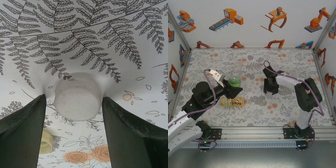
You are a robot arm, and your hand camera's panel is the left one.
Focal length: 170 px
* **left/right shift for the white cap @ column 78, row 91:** Right 0.4 centimetres
